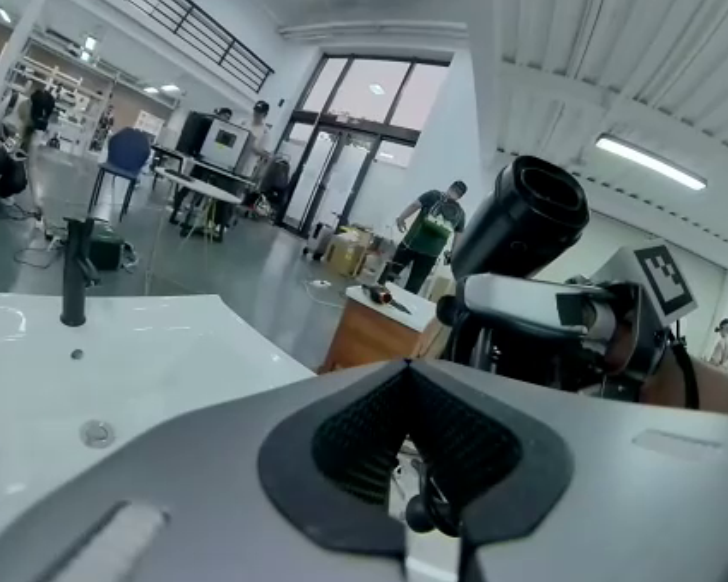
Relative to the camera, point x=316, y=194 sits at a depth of 4.70 m.
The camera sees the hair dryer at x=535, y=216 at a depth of 0.12 m.
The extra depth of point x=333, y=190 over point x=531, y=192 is 4.45 m.
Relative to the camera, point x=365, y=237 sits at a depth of 3.83 m.
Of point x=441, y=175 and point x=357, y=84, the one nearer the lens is point x=441, y=175.
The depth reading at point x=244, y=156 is 2.28 m.
